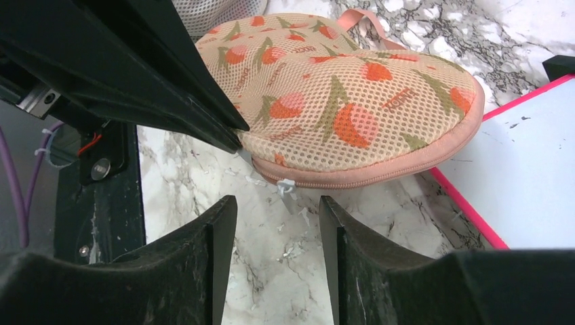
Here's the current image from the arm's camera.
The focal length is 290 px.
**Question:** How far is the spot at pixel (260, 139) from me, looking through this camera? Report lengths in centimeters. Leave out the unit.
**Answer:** 15.0

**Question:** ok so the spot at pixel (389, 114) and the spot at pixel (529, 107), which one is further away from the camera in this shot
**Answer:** spot at pixel (529, 107)

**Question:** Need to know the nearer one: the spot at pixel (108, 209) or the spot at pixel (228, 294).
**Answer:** spot at pixel (228, 294)

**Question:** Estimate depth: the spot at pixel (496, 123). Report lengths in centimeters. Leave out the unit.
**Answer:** 22.2

